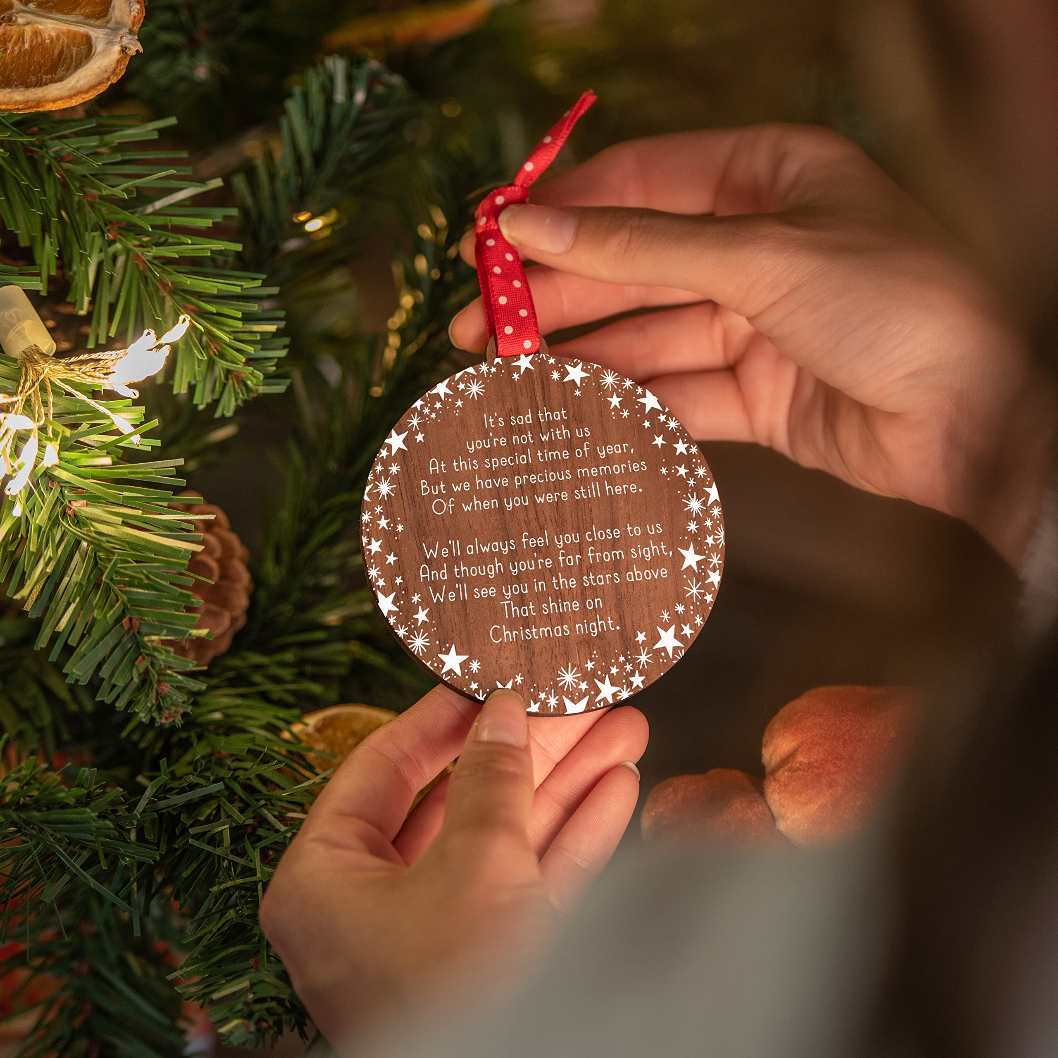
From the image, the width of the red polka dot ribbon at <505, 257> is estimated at 1.2 centimeters.
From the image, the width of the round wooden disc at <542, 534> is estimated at 9.6 centimeters.
